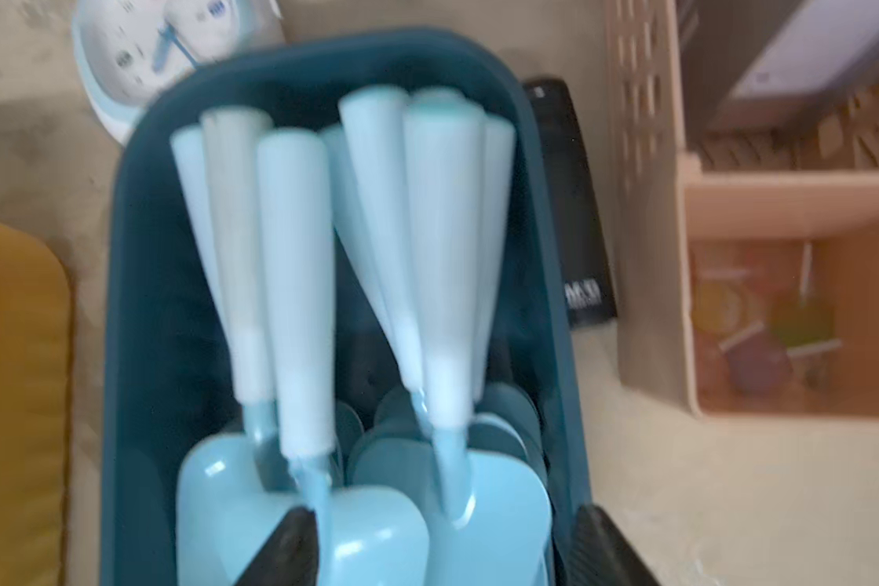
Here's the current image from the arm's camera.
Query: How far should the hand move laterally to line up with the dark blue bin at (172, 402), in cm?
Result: Left: 11.3 cm
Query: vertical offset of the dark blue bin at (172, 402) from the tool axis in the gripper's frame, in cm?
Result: Down: 6.1 cm
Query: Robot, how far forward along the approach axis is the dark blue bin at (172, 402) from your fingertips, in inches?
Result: 4.1 in
